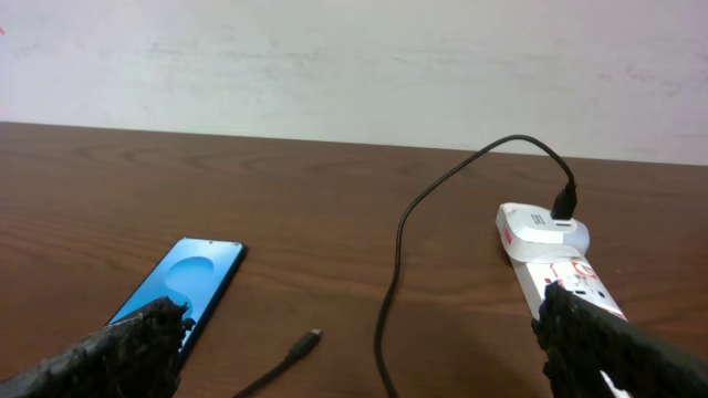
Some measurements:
pixel x=562, y=154 camera range	23.5 inches
pixel x=406, y=217 range from camera	16.6 inches
pixel x=529, y=76 distance to camera	21.3 inches
depth reading for pixel x=165, y=84	24.1 inches
pixel x=95, y=306 depth (from camera)	12.3 inches
